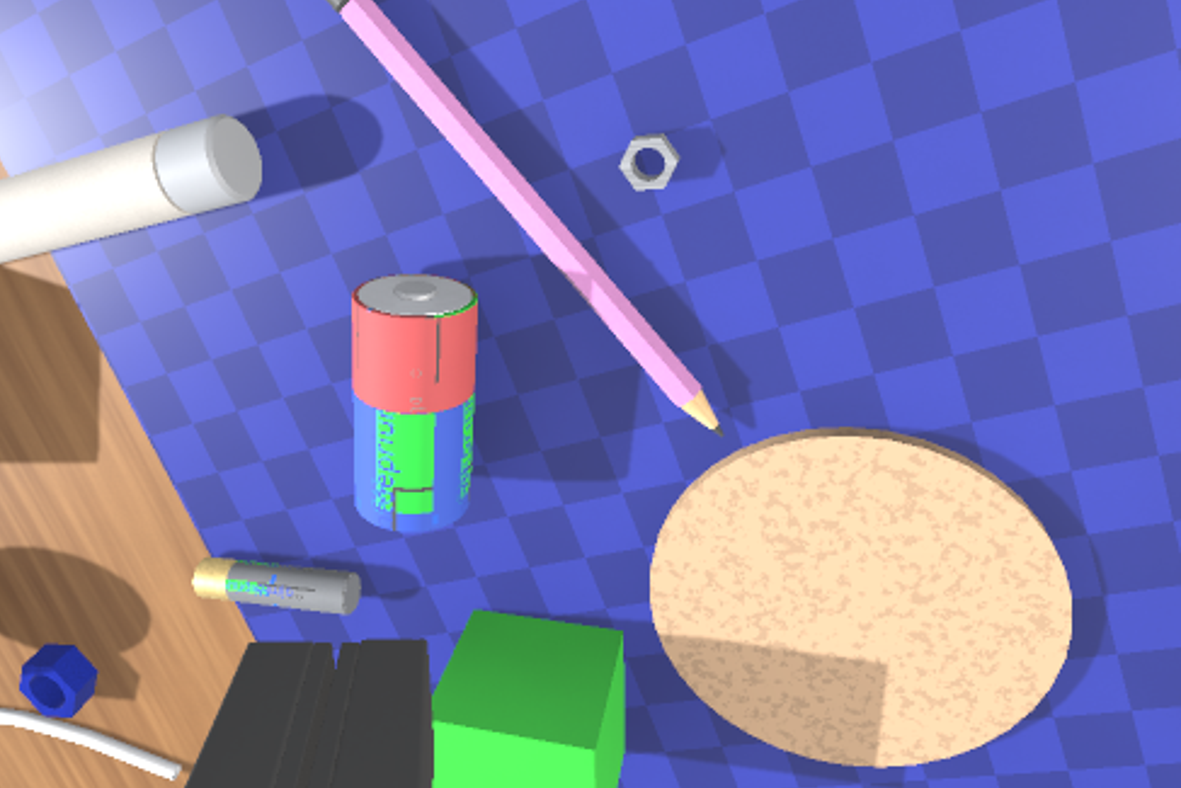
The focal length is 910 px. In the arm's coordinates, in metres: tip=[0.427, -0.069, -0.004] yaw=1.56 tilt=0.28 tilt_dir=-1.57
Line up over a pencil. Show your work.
Pencil: at (503, 180)
Going straight down, the gripper lands at: (523, 394)
Gap right in the image ~ -0.003 m
Gap up in the image ~ 0.050 m
Image right, in the arm's axes = (cos(yaw), sin(yaw)) = (cos(1.56), sin(1.56)) = (0.011, 1.000)
Image up, in the arm's axes = (-sin(yaw), cos(yaw)) = (-1.000, 0.011)
Move = gap right * image right + gap up * image up = -0.003 * (0.011, 1.000) + 0.050 * (-1.000, 0.011) = (-0.050, -0.002) m
Goal = tip + move = (0.427, -0.069) + (-0.050, -0.002) = (0.377, -0.071) m
Length of the move = sqrt((-0.050)**2 + (-0.002)**2) = 0.050 m
Lined up already (within 0.02 m)? 0.050 >= 0.02, so no
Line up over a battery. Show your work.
Battery: at (413, 398)
Going straight down, the gripper lands at: (523, 394)
Gap right in the image ~ -0.016 m
Gap up in the image ~ 0.009 m
Image right, in the arm's axes = (cos(yaw), sin(yaw)) = (cos(1.56), sin(1.56)) = (0.011, 1.000)
Image up, in the arm's axes = (-sin(yaw), cos(yaw)) = (-1.000, 0.011)
Move = gap right * image right + gap up * image up = -0.016 * (0.011, 1.000) + 0.009 * (-1.000, 0.011) = (-0.009, -0.016) m
Goal = tip + move = (0.427, -0.069) + (-0.009, -0.016) = (0.418, -0.085) m
Length of the move = sqrt((-0.009)**2 + (-0.016)**2) = 0.018 m
Lined up already (within 0.02 m)? 0.018 < 0.02, so yes
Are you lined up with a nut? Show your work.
Nut: at (636, 173)
Going straight down, the gripper lands at: (523, 394)
Gap right in the image ~ 0.023 m
Gap up in the image ~ 0.051 m
Image right, in the arm's axes = (cos(yaw), sin(yaw)) = (cos(1.56), sin(1.56)) = (0.011, 1.000)
Image up, in the arm's axes = (-sin(yaw), cos(yaw)) = (-1.000, 0.011)
Move = gap right * image right + gap up * image up = 0.023 * (0.011, 1.000) + 0.051 * (-1.000, 0.011) = (-0.051, 0.024) m
Goal = tip + move = (0.427, -0.069) + (-0.051, 0.024) = (0.376, -0.045) m
Length of the move = sqrt((-0.051)**2 + 0.024**2) = 0.056 m
Lined up (within 0.02 m)? 0.056 >= 0.02, so no
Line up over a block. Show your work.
Block: at (529, 743)
Going straight down, the gripper lands at: (523, 394)
Gap right in the image ~ 0.010 m
Gap up in the image ~ -0.062 m
Image right, in the arm's axes = (cos(yaw), sin(yaw)) = (cos(1.56), sin(1.56)) = (0.011, 1.000)
Image up, in the arm's axes = (-sin(yaw), cos(yaw)) = (-1.000, 0.011)
Move = gap right * image right + gap up * image up = 0.010 * (0.011, 1.000) + (-0.062) * (-1.000, 0.011) = (0.062, 0.009) m
Goal = tip + move = (0.427, -0.069) + (0.062, 0.009) = (0.489, -0.060) m
Length of the move = sqrt(0.062**2 + 0.009**2) = 0.063 m
Lined up already (within 0.02 m)? 0.063 >= 0.02, so no
